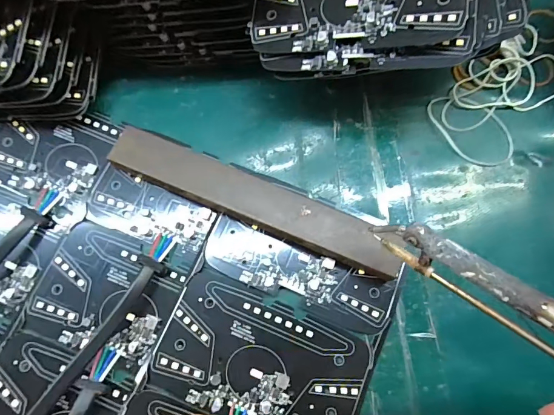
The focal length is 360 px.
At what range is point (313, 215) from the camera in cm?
24.1

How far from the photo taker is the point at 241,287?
244 mm

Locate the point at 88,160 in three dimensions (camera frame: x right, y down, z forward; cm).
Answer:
(-14.0, -3.5, 26.8)

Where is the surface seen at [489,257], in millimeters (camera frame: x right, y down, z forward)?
(150, 35, 254)

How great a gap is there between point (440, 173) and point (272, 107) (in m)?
0.136

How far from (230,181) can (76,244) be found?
4.56 inches

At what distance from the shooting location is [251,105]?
284mm

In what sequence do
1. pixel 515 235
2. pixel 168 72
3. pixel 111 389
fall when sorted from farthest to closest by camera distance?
pixel 168 72, pixel 515 235, pixel 111 389

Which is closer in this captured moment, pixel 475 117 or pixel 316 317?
pixel 316 317

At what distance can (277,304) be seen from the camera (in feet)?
0.792

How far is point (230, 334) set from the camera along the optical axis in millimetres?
236

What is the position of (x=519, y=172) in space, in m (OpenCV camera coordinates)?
(0.180, -0.026, 0.268)

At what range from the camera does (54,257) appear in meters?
0.249

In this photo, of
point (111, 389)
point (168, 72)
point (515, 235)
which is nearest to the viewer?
point (111, 389)

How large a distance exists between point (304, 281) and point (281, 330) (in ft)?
0.116

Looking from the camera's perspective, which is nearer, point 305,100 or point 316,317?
point 316,317

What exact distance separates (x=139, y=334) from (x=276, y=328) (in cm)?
9.0

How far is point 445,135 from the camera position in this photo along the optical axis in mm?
272

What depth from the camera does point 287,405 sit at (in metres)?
0.226

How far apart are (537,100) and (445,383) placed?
22.3 cm

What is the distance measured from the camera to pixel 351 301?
241 mm
